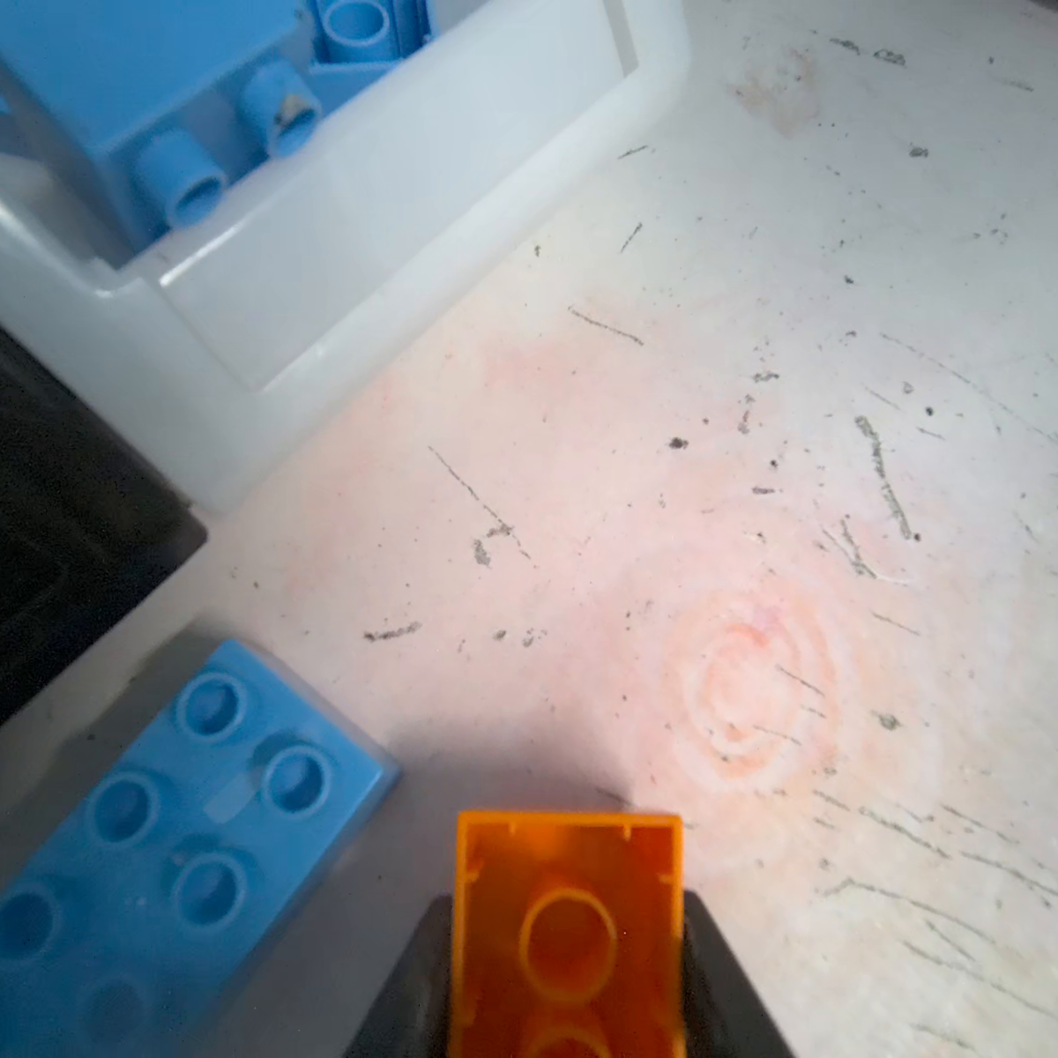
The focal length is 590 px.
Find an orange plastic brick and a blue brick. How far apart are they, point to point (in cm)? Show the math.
Orange plastic brick: pixel (569, 883), depth: about 7.9 cm
Blue brick: pixel (99, 960), depth: about 7.6 cm
Difference in the image plane: about 6.1 cm
Depth difference = 7.9 - 7.6 = 0.3 cm
Total distance = sqrt(difference in the image plane^2 + depth difference^2) = sqrt(6.1^2 + 0.3^2) = 6.1 cm
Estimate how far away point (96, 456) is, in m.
0.07
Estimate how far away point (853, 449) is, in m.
0.13
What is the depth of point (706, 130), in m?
0.15
